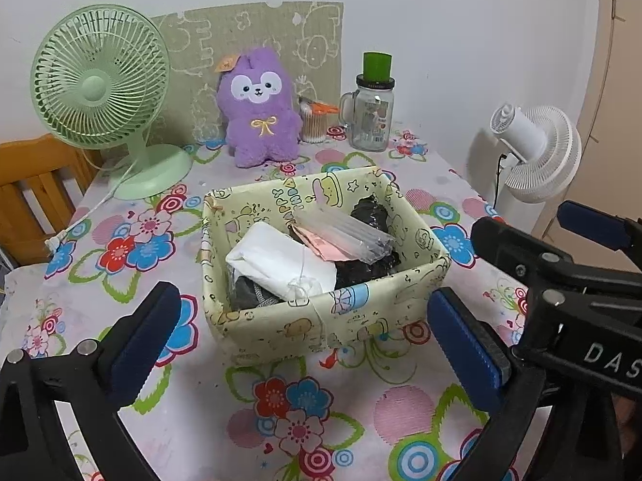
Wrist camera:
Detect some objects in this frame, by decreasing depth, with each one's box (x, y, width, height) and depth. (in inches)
white electric fan: [490, 103, 92, 100]; 22.5 in
cotton swab container: [299, 97, 39, 47]; 21.9 in
glass mason jar mug: [339, 74, 56, 77]; 20.4 in
purple plush toy: [217, 47, 85, 121]; 19.1 in
black plastic bag: [335, 195, 66, 94]; 11.6 in
green electric fan: [31, 4, 161, 196]; 11.4 in
clear plastic bag: [294, 206, 101, 58]; 10.0 in
white folded cloth: [225, 221, 111, 80]; 8.9 in

